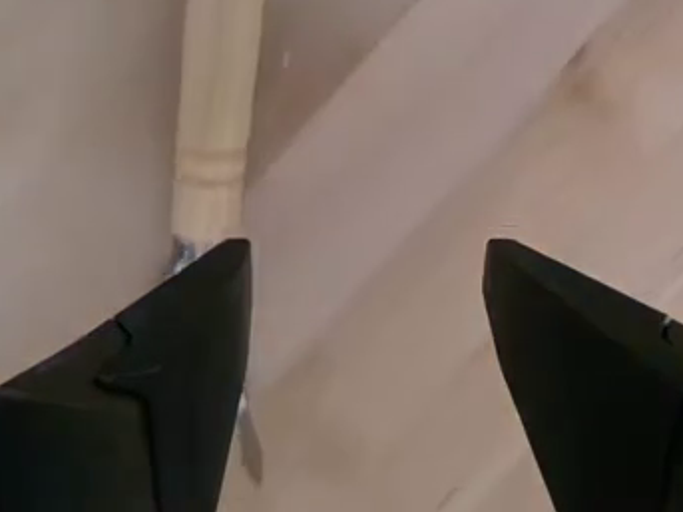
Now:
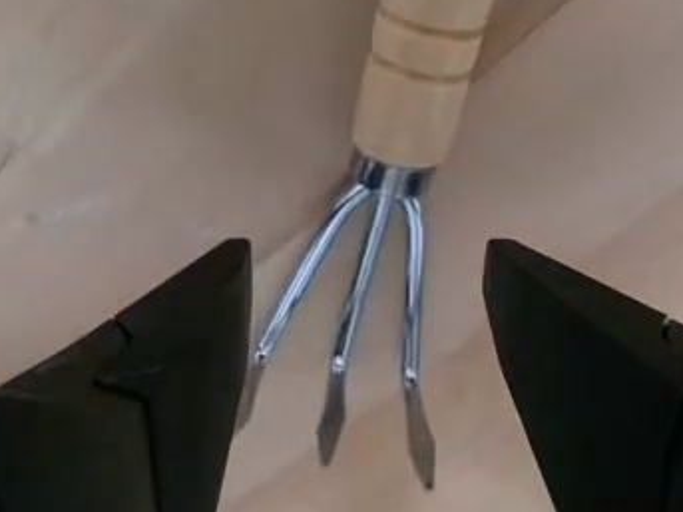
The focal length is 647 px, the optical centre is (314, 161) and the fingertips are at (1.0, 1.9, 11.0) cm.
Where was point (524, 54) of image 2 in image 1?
[281, 166]
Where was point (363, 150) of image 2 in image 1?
[180, 237]
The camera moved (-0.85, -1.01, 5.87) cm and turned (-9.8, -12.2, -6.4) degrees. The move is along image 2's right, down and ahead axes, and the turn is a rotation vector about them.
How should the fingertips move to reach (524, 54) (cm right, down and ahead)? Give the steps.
Match in image 1: (281, 166)
Lens distortion: small
Corrected for the turn = (281, 166) rotated by (9.8, 12.2, 6.4) degrees = (426, 58)
Parallax in x = 426 − 524 = -98 px
Pixels from centre = 426 − 314 = 112 px
Depth = (focal length × move right − pixels from centre × move ahead) ÷ parallax = (647 × (-0.85) − 112 × 5.87) ÷ (-98) = (-549.95 − 657.44) ÷ (-98) = -1207.39 ÷ (-98) = 12.3 cm
Right of the camera = (x − centre x) × depth ÷ focal length = (524 − 314) × 12.3 ÷ 647 = 4.0 cm
Down from the camera = (y − centre y) × depth ÷ focal length = (54 − 161) × 12.3 ÷ 647 = -2.0 cm
From the fingertips = (right, down, depth) − fingertips = (4.0, -2.0, 12.3) − (1.0, 1.9, 11.0) = (3.0, -3.9, 1.3) cm
Between the fingers? no
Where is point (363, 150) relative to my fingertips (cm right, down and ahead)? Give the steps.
Match in image 1: (180, 237)
Lens distortion: small
Corrected for the turn = (180, 237) rotated by (9.8, 12.2, 6.4) degrees = (319, 118)
Parallax in x = 319 − 363 = -44 px
Pixels from centre = 319 − 314 = 5 px
Depth = (focal length × move right − pixels from centre × move ahead) ÷ parallax = (647 × (-0.85) − 5 × 5.87) ÷ (-44) = (-549.95 − 29.35) ÷ (-44) = -579.3 ÷ (-44) = 13.2 cm
Right of the camera = (x − centre x) × depth ÷ focal length = (363 − 314) × 13.2 ÷ 647 = 1.0 cm
Down from the camera = (y − centre y) × depth ÷ focal length = (150 − 161) × 13.2 ÷ 647 = -0.2 cm
From the fingertips = (right, down, depth) − fingertips = (1.0, -0.2, 13.2) − (1.0, 1.9, 11.0) = (0.0, -2.1, 2.2) cm
Between the fingers? no
